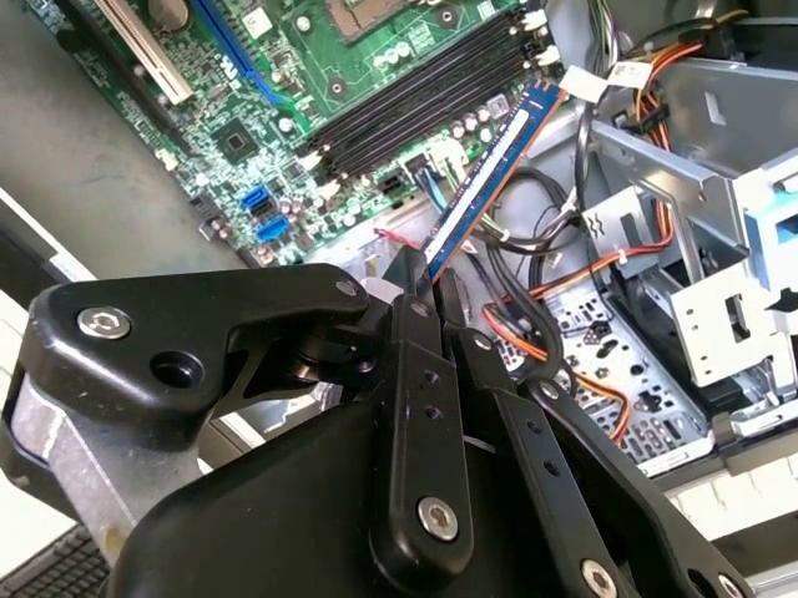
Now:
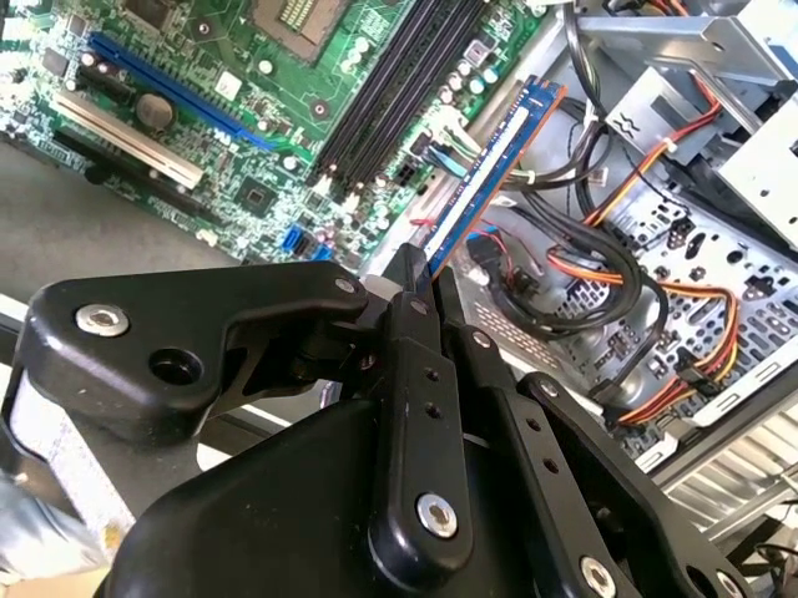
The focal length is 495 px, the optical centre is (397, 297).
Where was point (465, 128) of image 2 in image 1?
[464, 166]
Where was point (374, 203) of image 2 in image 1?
[349, 198]
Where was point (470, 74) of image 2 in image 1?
[486, 122]
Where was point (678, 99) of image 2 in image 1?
[642, 222]
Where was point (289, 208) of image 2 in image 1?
[265, 167]
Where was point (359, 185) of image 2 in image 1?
[344, 175]
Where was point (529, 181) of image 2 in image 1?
[502, 238]
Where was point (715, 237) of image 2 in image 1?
[625, 347]
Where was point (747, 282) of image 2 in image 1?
[640, 394]
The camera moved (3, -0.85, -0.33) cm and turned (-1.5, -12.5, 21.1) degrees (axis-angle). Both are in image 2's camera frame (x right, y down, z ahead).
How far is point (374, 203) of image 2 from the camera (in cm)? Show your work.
Match in image 1: (349, 198)
Lens distortion: small
Corrected for the turn = (349, 198) rotated by (1.5, 12.5, -21.1) degrees = (420, 190)
Parallax in x = 420 − 374 = 46 px
Pixels from centre = 420 − 397 = 23 px
Depth = (focal length × move right − pixels from centre × move ahead) ÷ parallax = (495 × 3 − 23 × (-0.33)) ÷ 46 = (1485 − (-7.59)) ÷ 46 = 1492.59 ÷ 46 = 32.4 cm
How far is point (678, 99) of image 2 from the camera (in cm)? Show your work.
Match in image 1: (642, 222)
Lens distortion: small
Corrected for the turn = (642, 222) rotated by (1.5, 12.5, -21.1) degrees = (739, 80)
Parallax in x = 739 − 678 = 61 px
Pixels from centre = 739 − 397 = 342 px
Depth = (focal length × move right − pixels from centre × move ahead) ÷ parallax = (495 × 3 − 342 × (-0.33)) ÷ 61 = (1485 − (-112.86)) ÷ 61 = 1597.86 ÷ 61 = 26.2 cm
